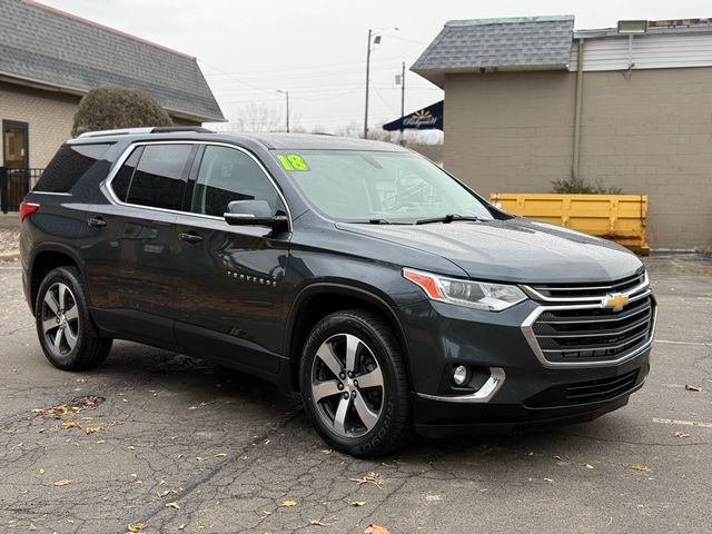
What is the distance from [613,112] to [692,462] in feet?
43.2

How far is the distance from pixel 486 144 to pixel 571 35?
2815 mm

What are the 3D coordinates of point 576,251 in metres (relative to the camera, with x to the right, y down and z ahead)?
(1.24, -0.08, 4.35)

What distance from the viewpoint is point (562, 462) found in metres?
4.32

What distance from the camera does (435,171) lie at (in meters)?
5.86

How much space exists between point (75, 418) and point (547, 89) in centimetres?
1381

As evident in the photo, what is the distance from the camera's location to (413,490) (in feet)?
12.9

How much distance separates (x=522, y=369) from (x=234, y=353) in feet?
6.38

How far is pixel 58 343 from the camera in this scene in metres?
6.32

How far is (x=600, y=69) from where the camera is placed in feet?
53.4

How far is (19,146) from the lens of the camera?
2077cm

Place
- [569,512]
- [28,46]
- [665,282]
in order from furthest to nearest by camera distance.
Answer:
[28,46] → [665,282] → [569,512]

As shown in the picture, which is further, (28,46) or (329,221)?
(28,46)

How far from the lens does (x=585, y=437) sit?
186 inches

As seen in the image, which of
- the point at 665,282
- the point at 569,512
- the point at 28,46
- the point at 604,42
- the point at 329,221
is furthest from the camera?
the point at 28,46

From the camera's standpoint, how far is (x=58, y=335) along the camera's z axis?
6336mm

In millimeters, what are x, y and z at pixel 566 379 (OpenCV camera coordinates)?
(1068, 572, 3930)

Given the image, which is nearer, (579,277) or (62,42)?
(579,277)

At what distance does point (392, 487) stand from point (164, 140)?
3.17 m

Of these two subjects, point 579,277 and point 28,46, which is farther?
point 28,46

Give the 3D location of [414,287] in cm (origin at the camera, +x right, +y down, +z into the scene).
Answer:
(30, 11, 401)

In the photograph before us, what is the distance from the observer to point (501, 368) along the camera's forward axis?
3.87 m

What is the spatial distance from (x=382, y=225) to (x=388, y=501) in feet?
5.26
